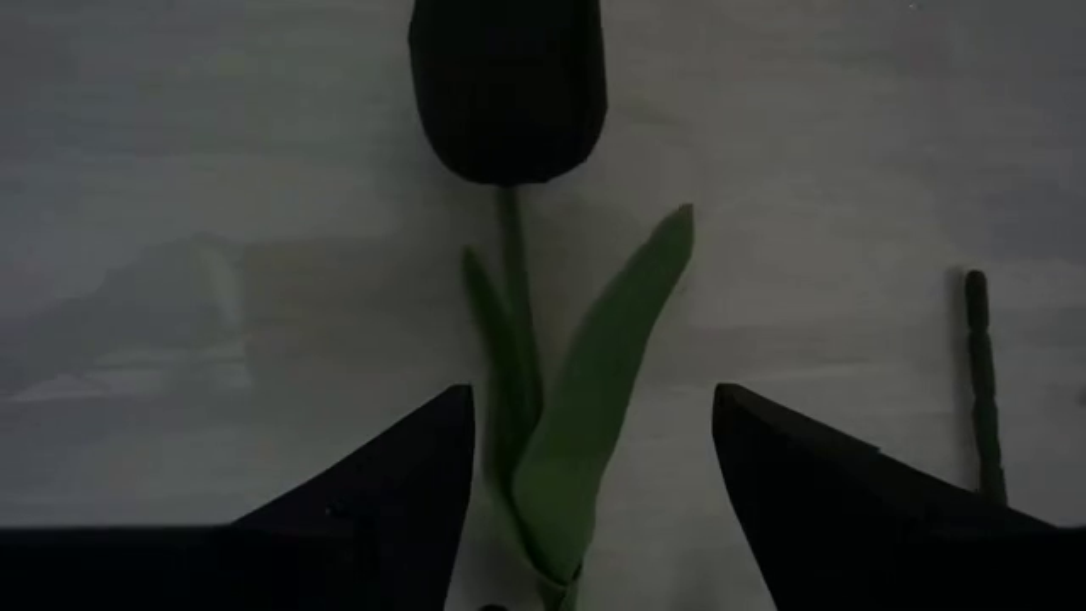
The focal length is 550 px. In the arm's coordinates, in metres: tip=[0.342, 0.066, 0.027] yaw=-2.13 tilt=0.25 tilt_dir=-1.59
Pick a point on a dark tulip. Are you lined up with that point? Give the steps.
Dark tulip: at (508, 85)
Where the gripper would land: (562, 361)
Gap right in the image ≈ -0.015 m
Gap up in the image ≈ 0.060 m
Image right, in the arm's axes = (cos(yaw), sin(yaw)) = (cos(-2.13), sin(-2.13)) = (-0.531, -0.848)
Image up, in the arm's axes = (-sin(yaw), cos(yaw)) = (0.848, -0.531)
Move = gap right × image right + gap up × image up = -0.015 × (-0.531, -0.848) + 0.060 × (0.848, -0.531) = (0.059, -0.019) m
New position = tip + move = (0.342, 0.066) + (0.059, -0.019) = (0.401, 0.047) m
Distance to move = √(0.059² + (-0.019)²) = 0.062 m
Lined up (within 0.02 m)? 0.062 ≥ 0.02, so no
